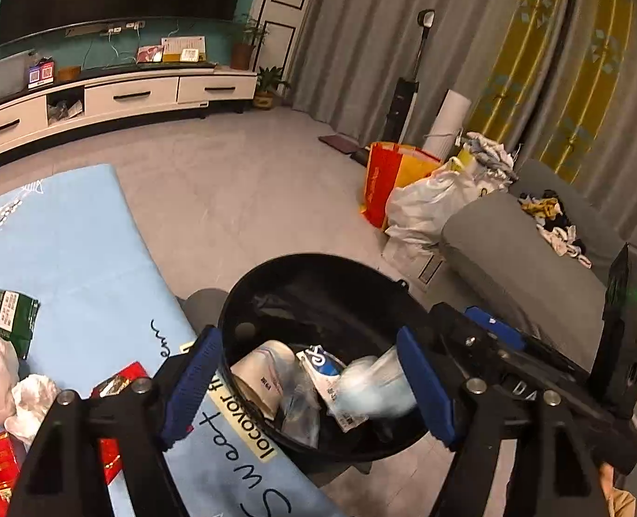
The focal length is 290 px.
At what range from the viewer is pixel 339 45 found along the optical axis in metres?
1.83

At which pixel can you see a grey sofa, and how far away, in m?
(521, 254), 0.600 m

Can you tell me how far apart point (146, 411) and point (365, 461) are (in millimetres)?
167

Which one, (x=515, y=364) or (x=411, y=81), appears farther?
(x=411, y=81)

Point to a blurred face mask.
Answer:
(376, 389)

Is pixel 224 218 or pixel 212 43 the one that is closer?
pixel 224 218

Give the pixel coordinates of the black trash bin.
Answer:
[321, 277]

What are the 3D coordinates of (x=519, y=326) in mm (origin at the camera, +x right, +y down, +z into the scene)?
(450, 152, 515)

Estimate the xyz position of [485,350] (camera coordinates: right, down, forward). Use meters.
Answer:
(0.088, 0.048, 0.127)

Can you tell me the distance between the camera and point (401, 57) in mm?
1563

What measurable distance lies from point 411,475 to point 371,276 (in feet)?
1.85

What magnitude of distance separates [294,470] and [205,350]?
0.14 m

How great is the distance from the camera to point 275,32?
1782mm

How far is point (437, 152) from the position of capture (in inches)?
58.14

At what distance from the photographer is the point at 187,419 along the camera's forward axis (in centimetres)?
7.4

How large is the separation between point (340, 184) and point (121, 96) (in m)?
1.37

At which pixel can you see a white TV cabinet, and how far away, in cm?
[106,100], 109.2 cm

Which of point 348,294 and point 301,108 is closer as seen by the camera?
point 348,294

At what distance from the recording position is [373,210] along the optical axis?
3.986ft

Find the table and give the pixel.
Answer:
[74, 254]

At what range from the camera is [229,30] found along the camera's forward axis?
153.0cm

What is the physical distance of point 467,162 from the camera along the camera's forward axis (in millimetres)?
1033
